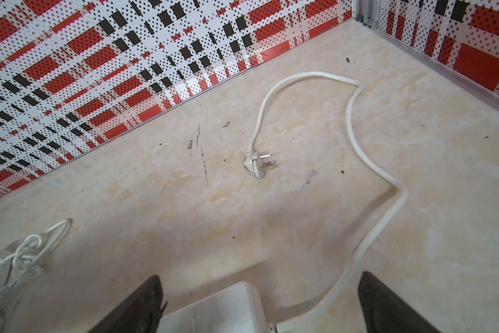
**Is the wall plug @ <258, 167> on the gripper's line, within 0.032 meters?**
yep

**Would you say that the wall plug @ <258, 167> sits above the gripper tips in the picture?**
yep

